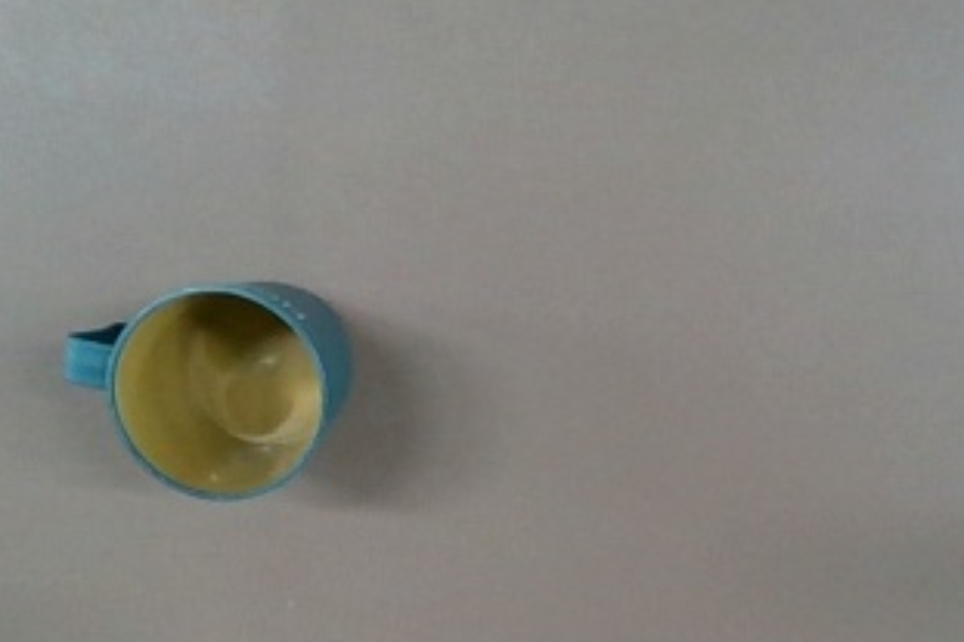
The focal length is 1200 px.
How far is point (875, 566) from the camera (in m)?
0.550
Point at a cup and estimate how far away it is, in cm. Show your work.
Location: (221, 376)
Edges: (121, 434), (346, 336)
Size in pixels = sqrt((346 - 121)^2 + (434 - 336)^2) = 245 px
Actual size: about 10.2 cm
Depth = focal length * actual size / size in pixels = 1200 * 10.2 / 245 = 50.0 cm
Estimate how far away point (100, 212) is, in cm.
53.3
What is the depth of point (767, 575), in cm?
55.3
